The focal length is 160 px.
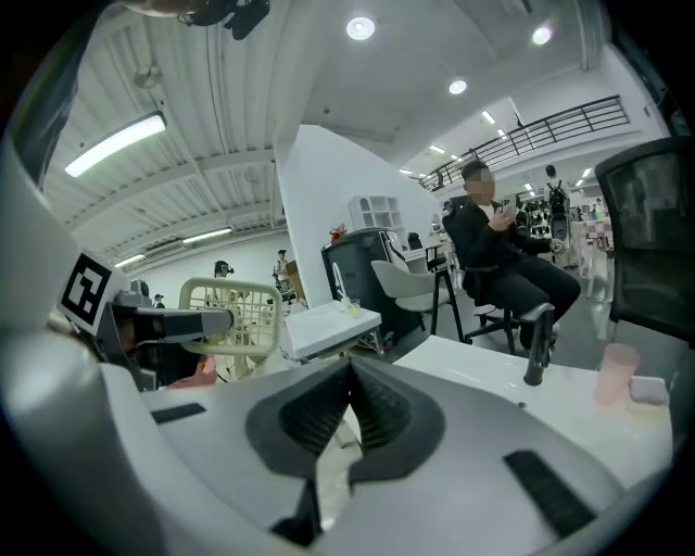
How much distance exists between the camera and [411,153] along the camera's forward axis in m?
5.437

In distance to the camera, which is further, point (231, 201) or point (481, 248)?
point (231, 201)

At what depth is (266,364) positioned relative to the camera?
6.929 ft

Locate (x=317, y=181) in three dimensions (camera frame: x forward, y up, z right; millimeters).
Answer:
(2495, 1625, -578)

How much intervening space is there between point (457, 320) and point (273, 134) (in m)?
2.593

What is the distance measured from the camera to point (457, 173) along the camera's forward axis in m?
4.756

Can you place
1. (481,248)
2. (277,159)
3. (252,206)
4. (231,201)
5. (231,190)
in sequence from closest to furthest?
(481,248)
(277,159)
(231,190)
(231,201)
(252,206)

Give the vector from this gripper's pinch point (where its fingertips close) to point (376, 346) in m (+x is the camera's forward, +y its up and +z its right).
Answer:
(0.799, -0.347, 0.148)

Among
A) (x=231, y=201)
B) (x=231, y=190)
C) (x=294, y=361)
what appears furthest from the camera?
(x=231, y=201)

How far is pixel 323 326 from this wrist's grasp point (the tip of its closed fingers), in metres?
0.864

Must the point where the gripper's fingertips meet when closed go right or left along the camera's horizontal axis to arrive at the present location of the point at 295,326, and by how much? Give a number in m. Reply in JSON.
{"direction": "left", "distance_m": 0.371}

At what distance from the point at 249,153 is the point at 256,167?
429 millimetres

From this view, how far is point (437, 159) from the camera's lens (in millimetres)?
5149

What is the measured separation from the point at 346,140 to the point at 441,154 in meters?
4.540

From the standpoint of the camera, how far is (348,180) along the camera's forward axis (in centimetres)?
278.1

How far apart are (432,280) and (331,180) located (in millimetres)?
2582

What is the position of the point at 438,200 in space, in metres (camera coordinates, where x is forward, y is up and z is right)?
(4.258, 2.311, 2.552)

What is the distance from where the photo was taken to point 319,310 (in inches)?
53.44

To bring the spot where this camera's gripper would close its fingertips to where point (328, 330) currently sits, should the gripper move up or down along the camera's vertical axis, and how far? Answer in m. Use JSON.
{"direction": "down", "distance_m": 0.225}

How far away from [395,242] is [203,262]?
15.097 feet

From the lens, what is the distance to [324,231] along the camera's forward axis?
2.569 m

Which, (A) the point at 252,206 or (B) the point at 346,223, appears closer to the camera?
(B) the point at 346,223

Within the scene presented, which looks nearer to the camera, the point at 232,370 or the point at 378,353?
the point at 378,353

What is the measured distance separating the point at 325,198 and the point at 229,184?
1.670 m

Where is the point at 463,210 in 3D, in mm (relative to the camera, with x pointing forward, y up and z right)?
(898, 443, 721)

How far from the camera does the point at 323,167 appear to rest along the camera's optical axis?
8.335 ft

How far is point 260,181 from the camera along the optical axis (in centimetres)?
242.6
